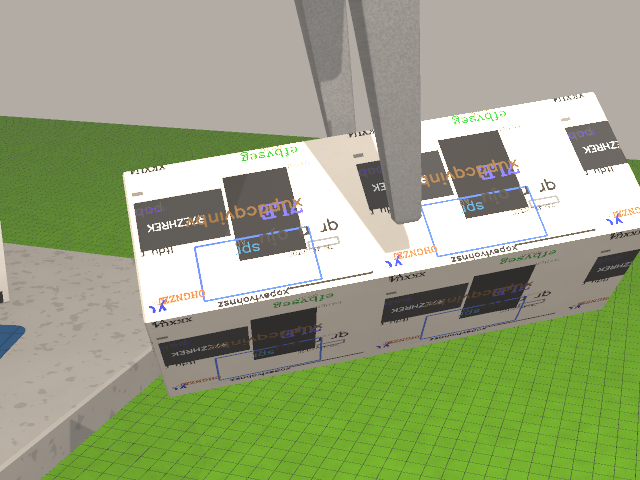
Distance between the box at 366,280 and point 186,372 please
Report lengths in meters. About 0.091 meters.
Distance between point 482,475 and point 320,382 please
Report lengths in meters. About 0.545 meters.
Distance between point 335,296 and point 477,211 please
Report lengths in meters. About 0.067 meters.
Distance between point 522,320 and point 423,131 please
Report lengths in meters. About 0.102 meters.
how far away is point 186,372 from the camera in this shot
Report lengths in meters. About 0.385 meters.
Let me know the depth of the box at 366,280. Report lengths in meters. About 0.350 meters.
